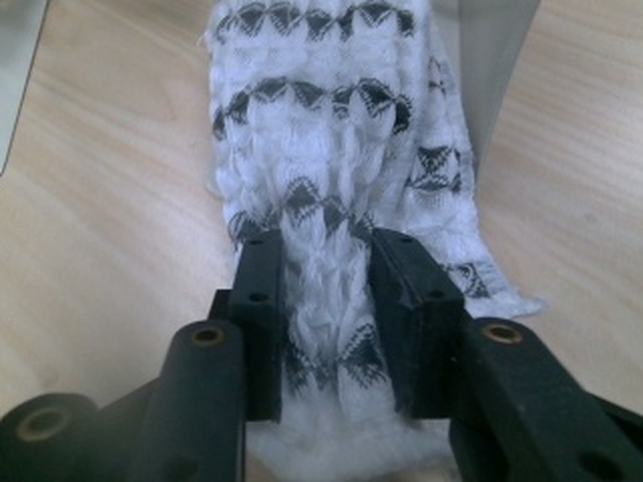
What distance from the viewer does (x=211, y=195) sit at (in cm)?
14.0

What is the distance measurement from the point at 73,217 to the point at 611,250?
0.166 meters

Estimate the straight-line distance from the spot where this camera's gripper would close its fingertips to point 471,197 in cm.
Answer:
4.1

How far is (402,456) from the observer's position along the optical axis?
84mm

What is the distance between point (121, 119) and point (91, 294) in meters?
0.069

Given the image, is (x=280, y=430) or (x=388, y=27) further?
(x=388, y=27)

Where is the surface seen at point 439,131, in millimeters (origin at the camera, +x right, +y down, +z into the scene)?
(31, -29, 118)

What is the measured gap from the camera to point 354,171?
98 mm

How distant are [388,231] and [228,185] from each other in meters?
0.045

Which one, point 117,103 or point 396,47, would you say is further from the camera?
point 117,103

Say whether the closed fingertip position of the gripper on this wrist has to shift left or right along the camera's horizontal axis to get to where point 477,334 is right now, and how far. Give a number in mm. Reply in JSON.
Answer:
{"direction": "right", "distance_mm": 24}

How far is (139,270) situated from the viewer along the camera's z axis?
0.419ft

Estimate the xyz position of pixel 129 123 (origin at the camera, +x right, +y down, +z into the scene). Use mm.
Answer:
(-70, -43, 154)

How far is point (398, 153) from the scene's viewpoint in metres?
0.106

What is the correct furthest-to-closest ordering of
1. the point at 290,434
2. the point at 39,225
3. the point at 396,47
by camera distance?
the point at 39,225
the point at 396,47
the point at 290,434

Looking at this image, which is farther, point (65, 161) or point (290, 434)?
point (65, 161)

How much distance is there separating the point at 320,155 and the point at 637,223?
10.4cm

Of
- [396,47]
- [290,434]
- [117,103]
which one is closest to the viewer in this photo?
[290,434]

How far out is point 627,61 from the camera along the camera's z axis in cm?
17.1

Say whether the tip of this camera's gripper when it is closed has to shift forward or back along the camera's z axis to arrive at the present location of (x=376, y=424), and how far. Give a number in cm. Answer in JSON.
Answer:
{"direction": "back", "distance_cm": 2.8}

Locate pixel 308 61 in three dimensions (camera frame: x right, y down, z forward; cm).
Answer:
(-0.4, -4.7, 11.4)

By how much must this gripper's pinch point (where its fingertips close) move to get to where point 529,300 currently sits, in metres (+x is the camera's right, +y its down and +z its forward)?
(0.055, 0.009, 0.008)

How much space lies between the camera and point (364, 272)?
9.4 centimetres

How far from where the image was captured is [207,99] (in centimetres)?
16.0

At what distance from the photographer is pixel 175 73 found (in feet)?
0.546
